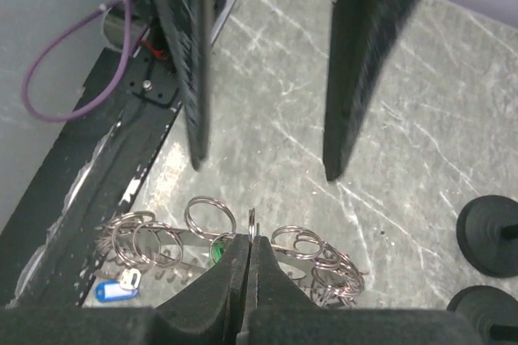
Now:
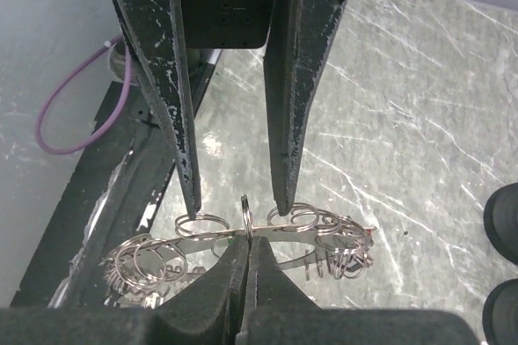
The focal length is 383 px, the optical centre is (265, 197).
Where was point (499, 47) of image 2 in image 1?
[491, 61]
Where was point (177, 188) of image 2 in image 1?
[162, 166]
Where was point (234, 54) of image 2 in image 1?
[233, 35]
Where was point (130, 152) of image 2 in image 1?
[118, 124]
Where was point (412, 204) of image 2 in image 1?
[391, 205]
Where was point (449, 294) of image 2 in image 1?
[416, 294]
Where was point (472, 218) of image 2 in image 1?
[446, 225]
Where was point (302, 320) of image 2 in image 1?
on the gripper
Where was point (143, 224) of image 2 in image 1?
[126, 199]
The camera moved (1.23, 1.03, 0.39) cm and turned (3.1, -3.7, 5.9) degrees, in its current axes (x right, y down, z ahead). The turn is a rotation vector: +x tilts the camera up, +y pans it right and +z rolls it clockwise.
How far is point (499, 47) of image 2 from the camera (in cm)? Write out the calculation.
In image 1: (491, 61)
Lens distortion: small
With the camera's turn undone = (491, 61) rotated by (-3.1, 3.7, -5.9) degrees = (506, 55)
Shift in y = 55 - 47 = 8 px, too small to triangulate
Depth: about 56.7 cm
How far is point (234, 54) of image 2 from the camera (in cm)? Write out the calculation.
In image 1: (233, 35)
Lens distortion: small
With the camera's turn undone = (233, 35) rotated by (-3.1, 3.7, -5.9) degrees = (243, 62)
Shift in x = 243 - 234 = 9 px, too small to triangulate
Depth: about 55.6 cm
